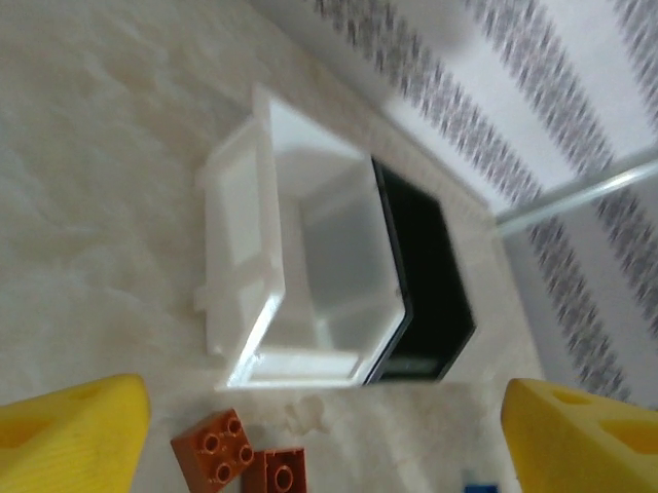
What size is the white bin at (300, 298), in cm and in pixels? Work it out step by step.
Actual size: about 18.9 cm
Edges: (300, 114), (300, 385)
Size in pixels = 385 - 114 = 271 px
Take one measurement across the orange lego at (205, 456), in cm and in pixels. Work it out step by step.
Actual size: about 3.6 cm
Edges: (181, 467), (247, 439)
Size in pixels = sqrt((247 - 181)^2 + (467 - 439)^2) = 72 px
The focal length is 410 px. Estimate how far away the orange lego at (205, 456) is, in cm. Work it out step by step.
Distance from the camera = focal length * actual size / size in pixels = 410 * 3.6 / 72 = 20.5 cm
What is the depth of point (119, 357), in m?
0.211
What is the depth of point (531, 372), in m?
0.672
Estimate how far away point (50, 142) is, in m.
0.227
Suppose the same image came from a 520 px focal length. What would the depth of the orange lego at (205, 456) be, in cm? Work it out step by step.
Distance from the camera = focal length * actual size / size in pixels = 520 * 3.6 / 72 = 26.0 cm
